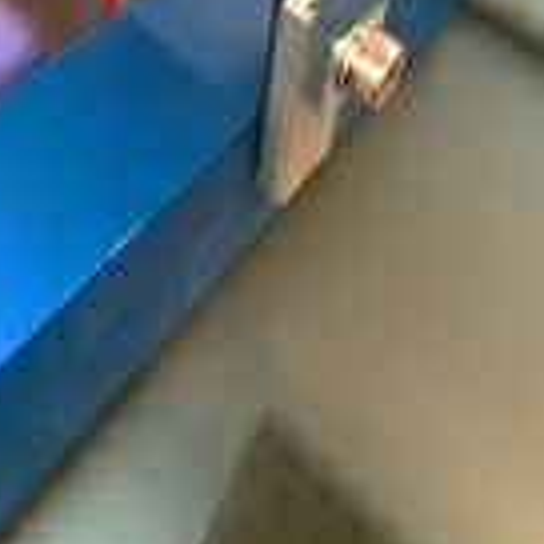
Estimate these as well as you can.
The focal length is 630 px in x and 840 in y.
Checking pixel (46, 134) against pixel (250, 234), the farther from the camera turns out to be pixel (250, 234).
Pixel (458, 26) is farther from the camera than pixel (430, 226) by 40 mm.
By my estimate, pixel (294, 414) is 149 mm from the camera.
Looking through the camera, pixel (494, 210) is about 183 mm away.
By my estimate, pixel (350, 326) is 161 mm from the camera.
